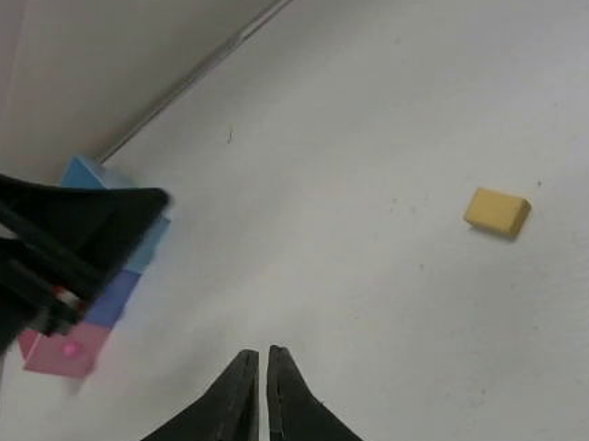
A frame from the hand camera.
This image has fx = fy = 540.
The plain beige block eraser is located 8.9 inches from the end effector's fingertips.
